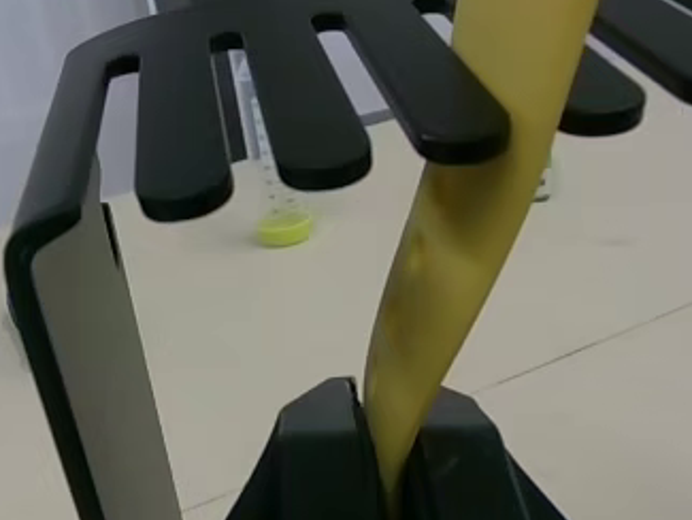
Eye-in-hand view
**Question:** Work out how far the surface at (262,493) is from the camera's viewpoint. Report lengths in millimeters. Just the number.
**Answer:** 69

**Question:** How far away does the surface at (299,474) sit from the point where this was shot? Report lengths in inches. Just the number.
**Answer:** 2.7

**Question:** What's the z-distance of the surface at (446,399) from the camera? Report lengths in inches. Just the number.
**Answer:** 3.2

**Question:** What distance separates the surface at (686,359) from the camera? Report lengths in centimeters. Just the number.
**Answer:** 33.8

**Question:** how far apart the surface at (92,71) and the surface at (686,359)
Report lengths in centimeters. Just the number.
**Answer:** 30.7

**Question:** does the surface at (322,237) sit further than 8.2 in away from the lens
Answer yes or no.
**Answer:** Yes.

